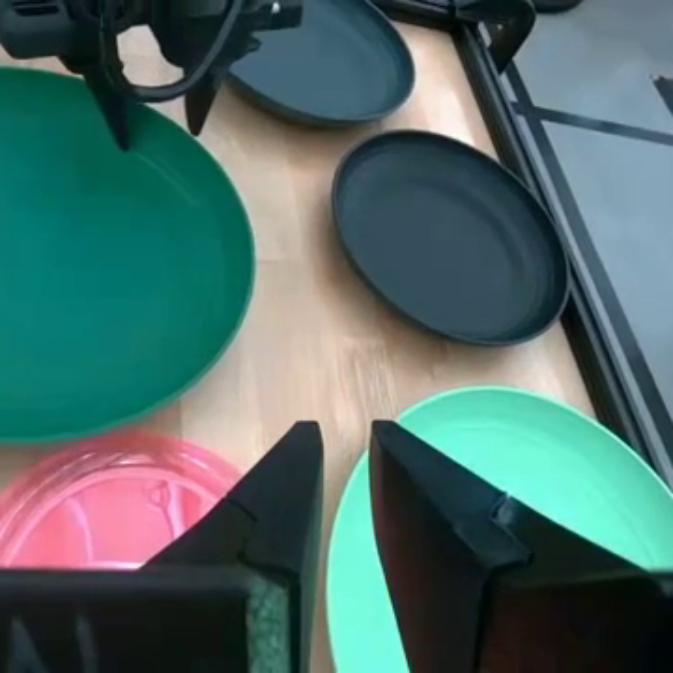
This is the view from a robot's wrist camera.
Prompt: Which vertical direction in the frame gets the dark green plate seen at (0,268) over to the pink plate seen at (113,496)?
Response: Down

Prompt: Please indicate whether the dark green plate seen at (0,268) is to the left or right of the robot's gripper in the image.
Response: Left

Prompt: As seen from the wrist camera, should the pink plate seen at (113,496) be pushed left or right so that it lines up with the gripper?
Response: Right

